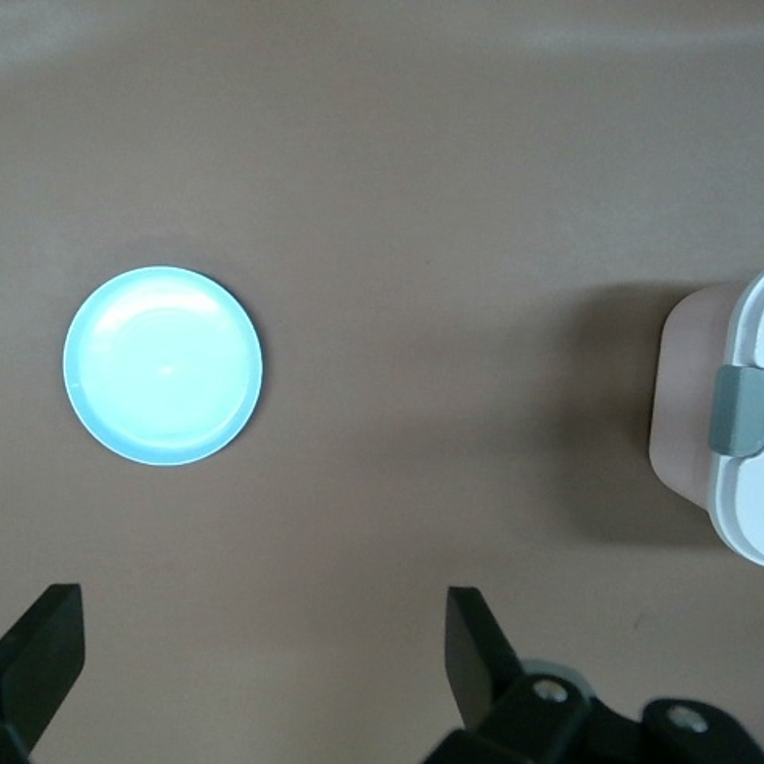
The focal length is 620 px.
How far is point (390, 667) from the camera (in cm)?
62.9
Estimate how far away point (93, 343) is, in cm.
58.2
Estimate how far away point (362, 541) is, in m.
0.612
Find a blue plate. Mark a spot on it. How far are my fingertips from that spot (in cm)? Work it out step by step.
Where the fingertips would meet: pixel (263, 622), depth: about 16.4 cm
Blue plate: pixel (164, 366), depth: about 58.7 cm
Forward = object depth - fingertip depth = 58.7 - 16.4 = 42.3 cm
Right of the fingertips: about -12.1 cm
Down from the fingertips: about -8.3 cm
Distance = sqrt(forward^2 + right^2 + down^2) = sqrt(42.3^2 + (-12.1)^2 + (-8.3)^2) = 44.8 cm
